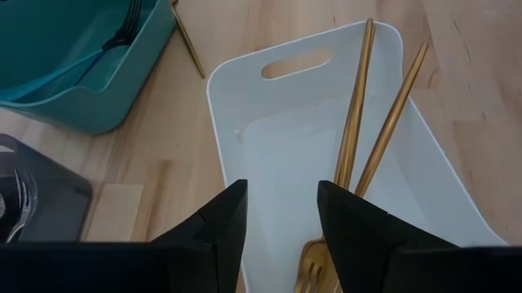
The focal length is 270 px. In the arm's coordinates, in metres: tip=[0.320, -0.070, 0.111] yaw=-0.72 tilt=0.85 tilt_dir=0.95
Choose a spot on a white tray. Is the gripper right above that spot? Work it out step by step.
White tray: pixel (280, 115)
Spot straight below the gripper: (292, 241)
Offset right in the picture ≈ -0.005 m
Offset up in the picture ≈ 0.114 m
Picture right, in the arm's axes = (cos(yaw), sin(yaw)) = (cos(-0.72), sin(-0.72)) = (0.752, -0.659)
Picture up, in the arm's axes = (-sin(yaw), cos(yaw)) = (0.659, 0.752)
Move = offset right × picture right + offset up × picture up = -0.005 × (0.752, -0.659) + 0.114 × (0.659, 0.752) = (0.071, 0.089) m
Target = tip + move = (0.320, -0.070) + (0.071, 0.089) = (0.391, 0.019) m
Distance to move = √(0.071² + 0.089²) = 0.114 m
Lined up (within 0.02 m)? 0.114 ≥ 0.02, so no
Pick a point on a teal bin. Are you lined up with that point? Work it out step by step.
Teal bin: pixel (55, 31)
Spot straight below the gripper: (292, 241)
Offset right in the picture ≈ -0.281 m
Offset up in the picture ≈ 0.250 m
Picture right, in the arm's axes = (cos(yaw), sin(yaw)) = (cos(-0.72), sin(-0.72)) = (0.752, -0.659)
Picture up, in the arm's axes = (-sin(yaw), cos(yaw)) = (0.659, 0.752)
Move = offset right × picture right + offset up × picture up = -0.281 × (0.752, -0.659) + 0.250 × (0.659, 0.752) = (-0.047, 0.373) m
Target = tip + move = (0.320, -0.070) + (-0.047, 0.373) = (0.273, 0.303) m
Distance to move = √((-0.047)² + 0.373²) = 0.376 m
Lined up (within 0.02 m)? 0.376 ≥ 0.02, so no
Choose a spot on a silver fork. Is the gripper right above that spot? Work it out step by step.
Silver fork: pixel (22, 204)
Spot straight below the gripper: (292, 241)
Offset right in the picture ≈ -0.252 m
Offset up in the picture ≈ 0.036 m
Picture right, in the arm's axes = (cos(yaw), sin(yaw)) = (cos(-0.72), sin(-0.72)) = (0.752, -0.659)
Picture up, in the arm's axes = (-sin(yaw), cos(yaw)) = (0.659, 0.752)
Move = offset right × picture right + offset up × picture up = -0.252 × (0.752, -0.659) + 0.036 × (0.659, 0.752) = (-0.166, 0.193) m
Target = tip + move = (0.320, -0.070) + (-0.166, 0.193) = (0.154, 0.123) m
Distance to move = √((-0.166)² + 0.193²) = 0.255 m
Lined up (within 0.02 m)? 0.255 ≥ 0.02, so no
